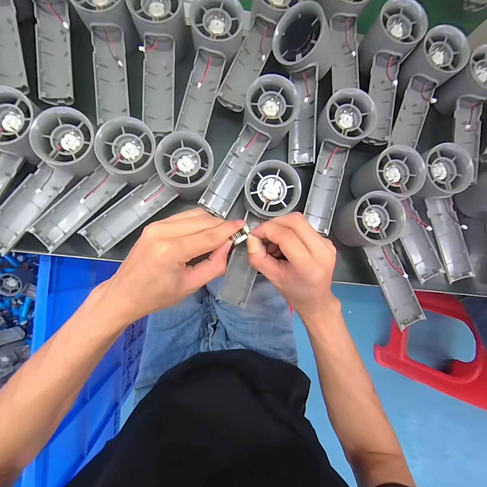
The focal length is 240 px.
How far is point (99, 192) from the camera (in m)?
0.230
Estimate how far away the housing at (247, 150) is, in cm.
25.4
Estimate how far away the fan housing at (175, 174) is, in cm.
26.2
